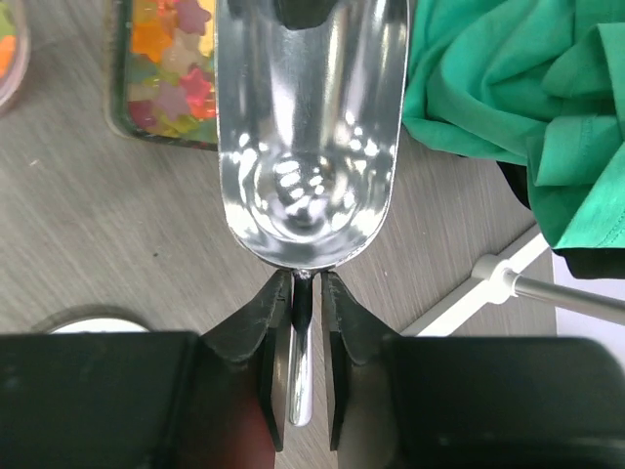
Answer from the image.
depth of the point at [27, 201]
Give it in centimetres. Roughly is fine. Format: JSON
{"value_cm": 20}
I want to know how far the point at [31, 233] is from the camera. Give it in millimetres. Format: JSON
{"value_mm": 199}
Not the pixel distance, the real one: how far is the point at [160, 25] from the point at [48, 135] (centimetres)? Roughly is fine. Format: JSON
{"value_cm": 8}
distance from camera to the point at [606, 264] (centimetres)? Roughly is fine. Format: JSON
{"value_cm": 22}
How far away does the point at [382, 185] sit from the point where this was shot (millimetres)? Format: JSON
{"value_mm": 129}
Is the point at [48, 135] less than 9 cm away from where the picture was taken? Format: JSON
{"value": false}
